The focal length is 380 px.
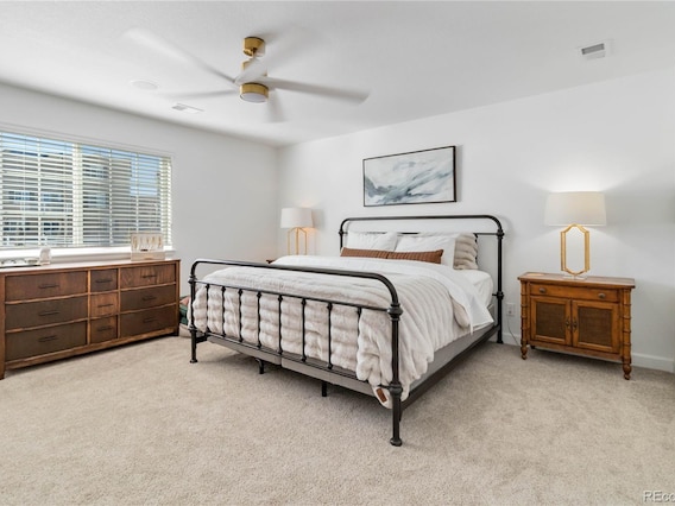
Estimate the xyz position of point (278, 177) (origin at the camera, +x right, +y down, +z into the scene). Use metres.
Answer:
(-0.93, -1.19, 5.96)

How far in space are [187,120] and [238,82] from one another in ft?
8.17

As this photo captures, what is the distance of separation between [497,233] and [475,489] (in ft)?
8.95

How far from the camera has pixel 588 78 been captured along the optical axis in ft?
10.6

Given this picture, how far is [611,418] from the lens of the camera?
2267 mm

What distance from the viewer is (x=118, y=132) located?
4.12 m

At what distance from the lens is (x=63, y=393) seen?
2.69 m

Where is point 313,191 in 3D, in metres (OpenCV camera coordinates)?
(-0.35, -0.90, 5.52)

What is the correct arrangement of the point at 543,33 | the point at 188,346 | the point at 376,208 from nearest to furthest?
the point at 543,33, the point at 188,346, the point at 376,208

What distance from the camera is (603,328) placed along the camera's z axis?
9.70 ft

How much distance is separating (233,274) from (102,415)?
128 cm

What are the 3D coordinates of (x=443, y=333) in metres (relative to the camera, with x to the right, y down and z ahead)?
(0.71, 0.53, 2.50)

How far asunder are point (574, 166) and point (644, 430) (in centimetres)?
228

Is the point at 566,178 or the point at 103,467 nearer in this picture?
the point at 103,467

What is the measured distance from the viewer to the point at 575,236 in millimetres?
3460

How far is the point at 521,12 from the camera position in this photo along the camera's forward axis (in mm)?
2250

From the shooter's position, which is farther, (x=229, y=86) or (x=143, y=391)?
(x=229, y=86)

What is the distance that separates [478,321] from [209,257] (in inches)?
143

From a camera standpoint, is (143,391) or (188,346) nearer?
(143,391)

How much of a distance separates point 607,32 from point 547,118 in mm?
1122

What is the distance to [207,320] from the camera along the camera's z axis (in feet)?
10.7

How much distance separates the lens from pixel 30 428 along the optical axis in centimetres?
222

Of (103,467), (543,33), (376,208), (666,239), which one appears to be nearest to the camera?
(103,467)
